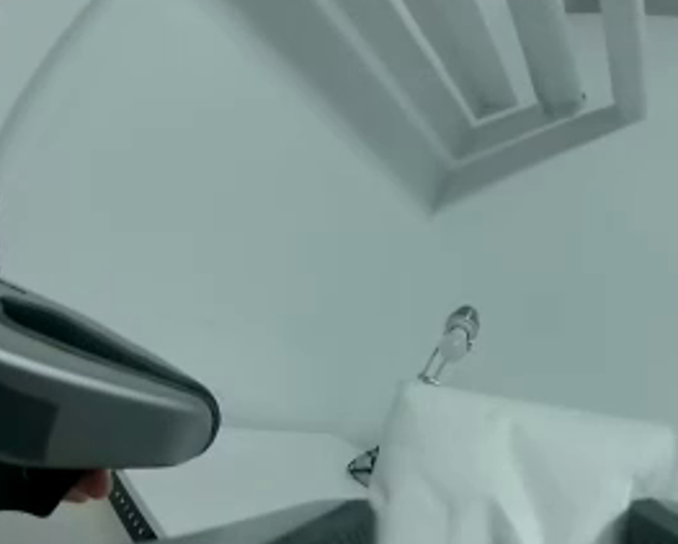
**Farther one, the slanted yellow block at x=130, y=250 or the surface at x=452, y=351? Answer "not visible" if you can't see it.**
not visible

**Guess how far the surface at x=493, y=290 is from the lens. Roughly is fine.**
36in

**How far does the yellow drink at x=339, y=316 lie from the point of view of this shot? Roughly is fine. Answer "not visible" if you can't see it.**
not visible

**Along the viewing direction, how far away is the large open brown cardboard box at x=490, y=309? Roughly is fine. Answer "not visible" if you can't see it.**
not visible

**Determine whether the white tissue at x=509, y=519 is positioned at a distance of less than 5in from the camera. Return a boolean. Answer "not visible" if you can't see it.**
True

